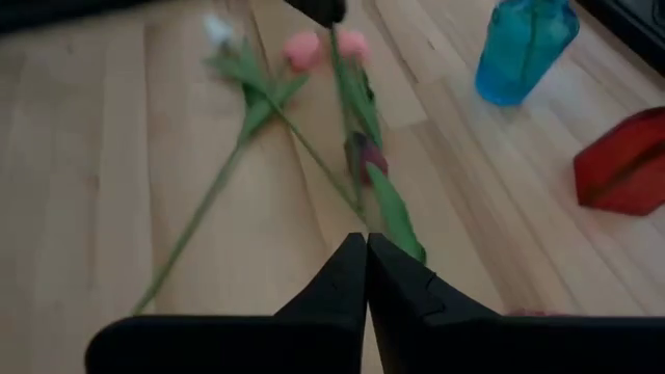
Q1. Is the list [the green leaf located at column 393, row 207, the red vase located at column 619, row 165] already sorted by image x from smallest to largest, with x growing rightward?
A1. yes

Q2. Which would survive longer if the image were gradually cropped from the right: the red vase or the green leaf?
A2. the green leaf

